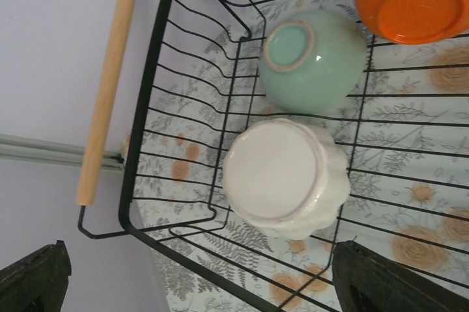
From the camera's view, is the pale green round ceramic bowl @ column 312, row 60 to the left of my hand? Nope
Horizontally in the photo, is the path from the pale green round ceramic bowl @ column 312, row 60 to the orange bowl @ column 410, row 22 to the right or to the left? Right
I need the scallop-edged white bowl @ column 285, row 178 lined up with the gripper without moving the gripper. Should I move it left or right, as it appears in the image? Left
